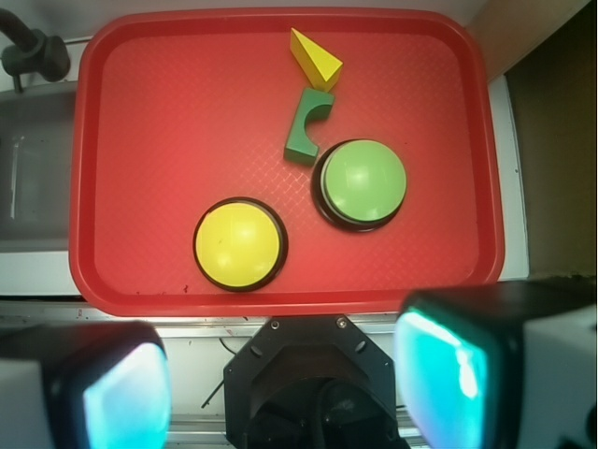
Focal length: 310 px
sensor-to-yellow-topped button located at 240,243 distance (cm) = 26
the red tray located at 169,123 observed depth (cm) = 30
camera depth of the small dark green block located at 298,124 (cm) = 27
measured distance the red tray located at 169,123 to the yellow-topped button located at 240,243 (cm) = 15
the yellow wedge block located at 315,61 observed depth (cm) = 27
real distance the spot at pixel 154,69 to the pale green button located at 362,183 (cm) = 24
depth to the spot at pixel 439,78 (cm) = 31
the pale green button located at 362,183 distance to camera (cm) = 27
